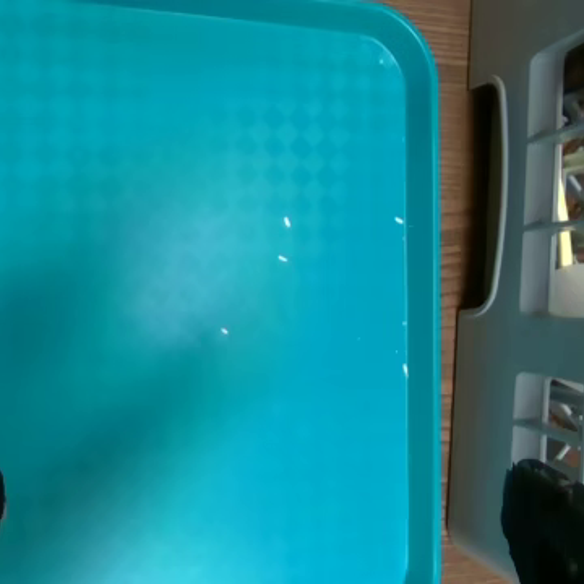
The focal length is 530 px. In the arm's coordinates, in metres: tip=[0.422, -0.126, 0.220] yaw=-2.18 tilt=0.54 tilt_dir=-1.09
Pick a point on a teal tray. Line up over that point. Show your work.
Teal tray: pixel (179, 224)
Spot straight below the gripper: (151, 355)
Error right in the picture: about 0.015 m
Error up in the picture: about 0.076 m
Picture right, in the arm's axes = (cos(yaw), sin(yaw)) = (cos(-2.18), sin(-2.18)) = (-0.572, -0.820)
Picture up, in the arm's axes = (-sin(yaw), cos(yaw)) = (0.820, -0.572)
Move = error right * picture right + error up * picture up = 0.015 * (-0.572, -0.820) + 0.076 * (0.820, -0.572) = (0.054, -0.056) m
Target = tip + move = (0.422, -0.126) + (0.054, -0.056) = (0.476, -0.182) m
Distance to move = sqrt(0.054^2 + (-0.056)^2) = 0.078 m
Lined up already (within 0.02 m)? 0.078 >= 0.02, so no
